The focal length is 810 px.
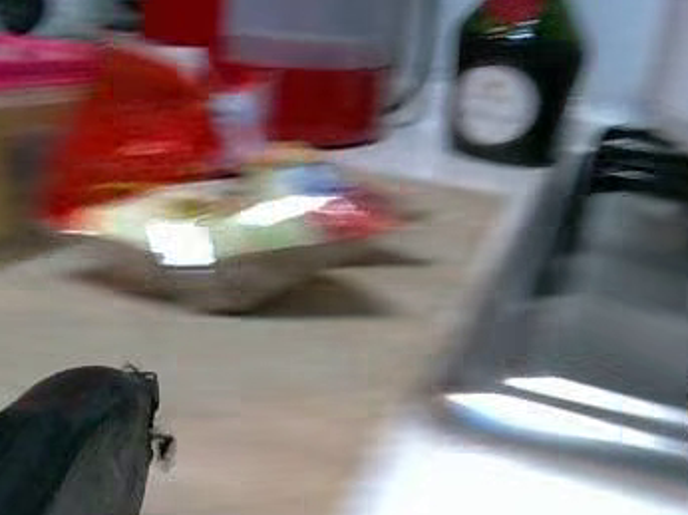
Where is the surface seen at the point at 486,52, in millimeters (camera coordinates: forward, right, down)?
(541, 94, -135)

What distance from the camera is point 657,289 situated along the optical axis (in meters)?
0.29

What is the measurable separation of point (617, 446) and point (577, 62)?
0.41 metres

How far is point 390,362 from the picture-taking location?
22.5cm

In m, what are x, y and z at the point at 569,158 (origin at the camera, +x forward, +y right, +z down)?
(0.564, 0.158, -0.069)

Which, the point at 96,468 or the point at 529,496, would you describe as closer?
the point at 96,468

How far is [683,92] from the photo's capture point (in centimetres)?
42.1

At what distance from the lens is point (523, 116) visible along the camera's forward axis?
544mm

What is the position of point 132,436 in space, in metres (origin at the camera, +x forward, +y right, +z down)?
(0.090, -0.024, 0.020)

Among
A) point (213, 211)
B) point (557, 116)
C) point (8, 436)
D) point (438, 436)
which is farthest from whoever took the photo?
point (557, 116)

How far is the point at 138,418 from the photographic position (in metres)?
0.09

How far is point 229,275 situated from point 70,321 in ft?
0.15

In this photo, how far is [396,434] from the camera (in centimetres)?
18.8

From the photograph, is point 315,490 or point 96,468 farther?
point 315,490

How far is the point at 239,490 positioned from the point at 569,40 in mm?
456

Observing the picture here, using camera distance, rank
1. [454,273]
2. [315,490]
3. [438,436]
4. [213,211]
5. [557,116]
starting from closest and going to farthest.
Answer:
[315,490] < [438,436] < [213,211] < [454,273] < [557,116]

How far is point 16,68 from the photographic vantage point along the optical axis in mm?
246

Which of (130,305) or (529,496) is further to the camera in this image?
(130,305)

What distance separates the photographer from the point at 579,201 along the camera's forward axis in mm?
410

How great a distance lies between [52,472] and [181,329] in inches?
6.39

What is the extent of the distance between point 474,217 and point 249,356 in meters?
0.21

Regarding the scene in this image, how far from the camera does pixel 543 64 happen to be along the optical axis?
0.54 m

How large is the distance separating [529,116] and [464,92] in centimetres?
4.8
